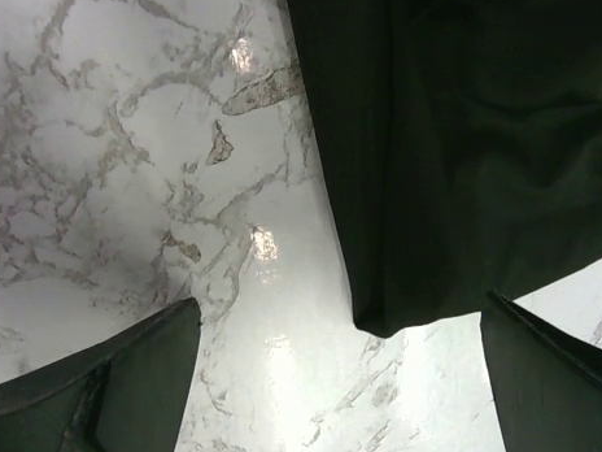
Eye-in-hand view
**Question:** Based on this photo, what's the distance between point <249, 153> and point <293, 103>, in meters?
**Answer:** 0.018 m

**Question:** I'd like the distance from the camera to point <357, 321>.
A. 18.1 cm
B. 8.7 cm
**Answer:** A. 18.1 cm

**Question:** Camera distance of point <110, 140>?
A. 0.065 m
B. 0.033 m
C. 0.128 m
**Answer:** C. 0.128 m

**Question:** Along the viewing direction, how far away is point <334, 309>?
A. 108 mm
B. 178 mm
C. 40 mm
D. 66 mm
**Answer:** B. 178 mm

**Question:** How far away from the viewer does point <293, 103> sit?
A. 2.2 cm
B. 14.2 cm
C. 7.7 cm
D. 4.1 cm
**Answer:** B. 14.2 cm

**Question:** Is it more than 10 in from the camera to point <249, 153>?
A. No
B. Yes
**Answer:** A. No

